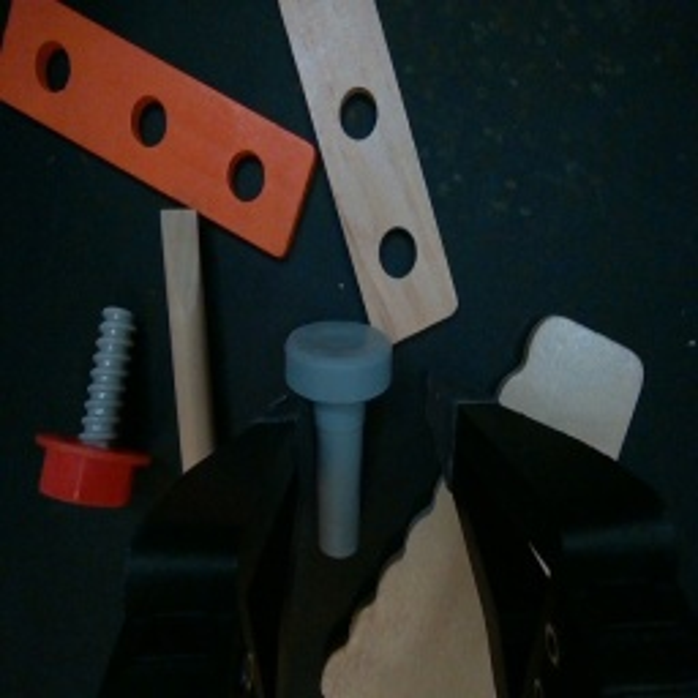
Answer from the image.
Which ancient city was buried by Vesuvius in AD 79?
Pompeii was buried when Mount Vesuvius erupted in AD 79.

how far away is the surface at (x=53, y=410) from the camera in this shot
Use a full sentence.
The estimated depth of the surface at (x=53, y=410) from the camera is 16.2 cm.

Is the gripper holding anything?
No, its jaws are open on either side of a grey peg-like piece, and it doesn't appear to be gripping anything.

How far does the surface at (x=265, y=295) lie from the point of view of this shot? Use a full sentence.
The range from the camera to the surface at (x=265, y=295) is 15.1 cm.

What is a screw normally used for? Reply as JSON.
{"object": "screw", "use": "fastening parts together"}

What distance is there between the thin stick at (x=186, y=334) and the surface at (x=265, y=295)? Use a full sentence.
The thin stick at (x=186, y=334) and the surface at (x=265, y=295) are 2.8 cm apart.

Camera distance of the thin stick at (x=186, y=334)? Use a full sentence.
In camera coordinates, the thin stick at (x=186, y=334) has a depth of 14.2 cm.

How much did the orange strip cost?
I can't tell the orange strip's price from a photo.

